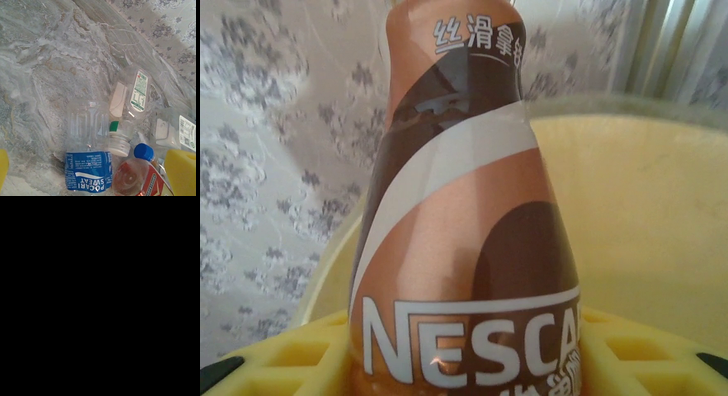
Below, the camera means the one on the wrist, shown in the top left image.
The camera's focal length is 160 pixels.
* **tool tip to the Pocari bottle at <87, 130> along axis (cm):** 11
